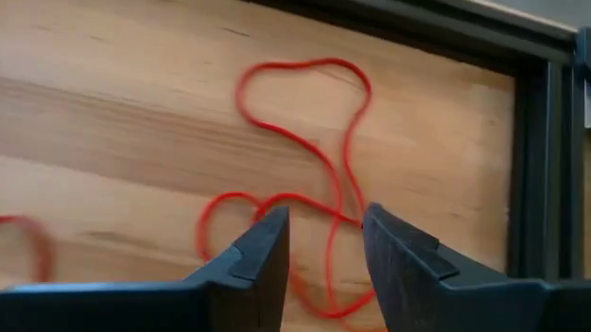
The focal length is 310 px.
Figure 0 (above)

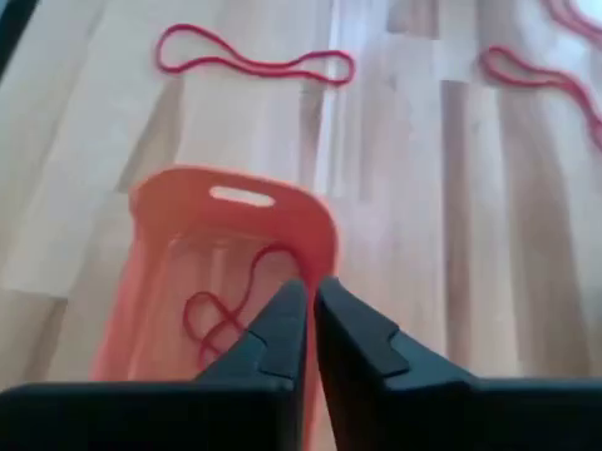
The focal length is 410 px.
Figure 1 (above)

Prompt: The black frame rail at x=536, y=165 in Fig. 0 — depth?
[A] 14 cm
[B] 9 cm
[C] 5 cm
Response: [A]

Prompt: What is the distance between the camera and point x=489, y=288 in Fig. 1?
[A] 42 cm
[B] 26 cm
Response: [B]

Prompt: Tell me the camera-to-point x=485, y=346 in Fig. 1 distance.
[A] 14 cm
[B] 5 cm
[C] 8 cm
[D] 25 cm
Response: [D]

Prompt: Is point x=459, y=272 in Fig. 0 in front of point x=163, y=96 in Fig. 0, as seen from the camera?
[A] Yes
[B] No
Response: [A]

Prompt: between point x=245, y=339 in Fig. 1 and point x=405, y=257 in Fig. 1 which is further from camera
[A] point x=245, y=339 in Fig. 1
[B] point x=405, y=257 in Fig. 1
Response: [B]

